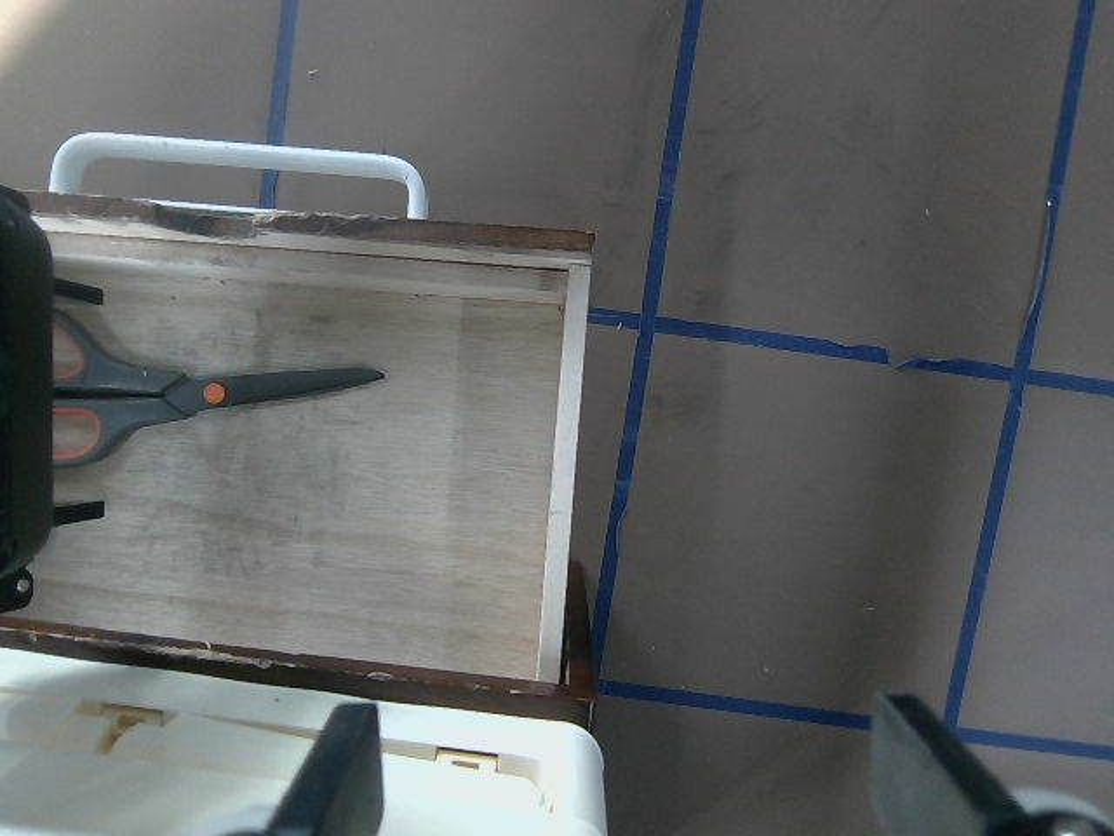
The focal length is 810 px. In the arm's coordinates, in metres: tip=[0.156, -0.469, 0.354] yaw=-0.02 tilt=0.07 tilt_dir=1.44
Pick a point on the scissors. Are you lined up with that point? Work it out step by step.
Scissors: pixel (107, 396)
Spot straight below the gripper: (581, 491)
Gap right in the picture: about -0.224 m
Gap up in the picture: about 0.067 m
Picture right, in the arm's axes = (cos(yaw), sin(yaw)) = (cos(-0.02), sin(-0.02)) = (1.000, -0.020)
Picture up, in the arm's axes = (-sin(yaw), cos(yaw)) = (0.020, 1.000)
Move = gap right * picture right + gap up * picture up = -0.224 * (1.000, -0.020) + 0.067 * (0.020, 1.000) = (-0.223, 0.071) m
Target = tip + move = (0.156, -0.469) + (-0.223, 0.071) = (-0.067, -0.398) m
Length of the move = sqrt((-0.223)^2 + 0.071^2) = 0.234 m
Lined up (within 0.02 m)? 0.234 >= 0.02, so no
